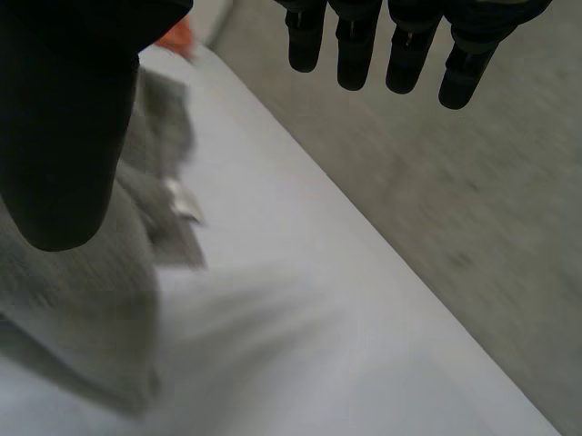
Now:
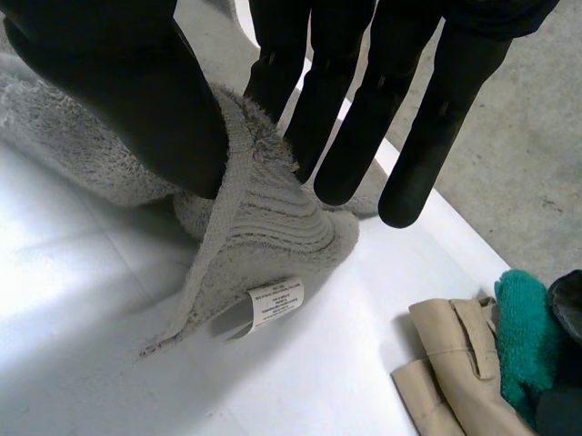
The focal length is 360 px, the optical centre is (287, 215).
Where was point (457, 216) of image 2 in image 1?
[489, 361]
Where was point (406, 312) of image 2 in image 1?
out of view
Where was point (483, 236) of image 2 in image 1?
[520, 387]
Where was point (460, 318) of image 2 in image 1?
out of view
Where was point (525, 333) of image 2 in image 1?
out of view
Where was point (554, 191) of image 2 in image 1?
out of view
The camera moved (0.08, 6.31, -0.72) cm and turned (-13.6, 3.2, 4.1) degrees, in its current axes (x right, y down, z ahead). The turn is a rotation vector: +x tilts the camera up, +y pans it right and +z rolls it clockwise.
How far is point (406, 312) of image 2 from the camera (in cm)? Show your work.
Match in image 1: out of view, so can't triangulate
Depth ≈ 31.3 cm
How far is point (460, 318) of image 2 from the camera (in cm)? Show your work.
Match in image 1: out of view, so can't triangulate
Depth ≈ 24.9 cm
